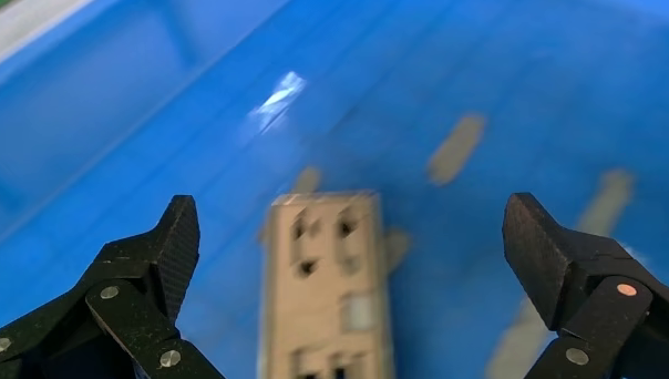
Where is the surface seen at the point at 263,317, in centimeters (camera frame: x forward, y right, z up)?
(19.3, -2.9, -5.1)

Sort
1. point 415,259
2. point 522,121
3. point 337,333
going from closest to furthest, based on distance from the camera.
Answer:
point 337,333
point 415,259
point 522,121

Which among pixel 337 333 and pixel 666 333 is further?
pixel 337 333

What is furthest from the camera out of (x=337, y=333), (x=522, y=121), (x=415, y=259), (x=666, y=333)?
(x=522, y=121)

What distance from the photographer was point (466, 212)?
234mm

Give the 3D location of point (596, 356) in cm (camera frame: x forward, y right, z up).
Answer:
(8.4, 4.5, -2.8)

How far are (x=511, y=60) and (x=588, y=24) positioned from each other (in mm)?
59

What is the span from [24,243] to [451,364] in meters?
0.219

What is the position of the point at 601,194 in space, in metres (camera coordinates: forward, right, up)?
(0.234, 0.127, -0.002)

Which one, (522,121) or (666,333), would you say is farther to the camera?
(522,121)

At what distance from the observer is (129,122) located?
10.90 inches

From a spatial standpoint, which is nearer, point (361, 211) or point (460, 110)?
point (361, 211)

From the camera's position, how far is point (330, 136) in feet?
0.878

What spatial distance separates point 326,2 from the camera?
0.333m

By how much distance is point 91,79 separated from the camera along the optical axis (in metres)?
0.247

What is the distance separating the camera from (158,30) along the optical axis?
265 mm

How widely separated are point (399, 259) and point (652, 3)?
0.734ft

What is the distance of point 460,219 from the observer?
0.761 ft

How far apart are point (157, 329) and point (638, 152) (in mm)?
247

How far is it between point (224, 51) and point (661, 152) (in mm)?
255

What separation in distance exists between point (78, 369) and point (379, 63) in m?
0.243

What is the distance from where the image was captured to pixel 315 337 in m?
0.186

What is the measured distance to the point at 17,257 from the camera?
241mm
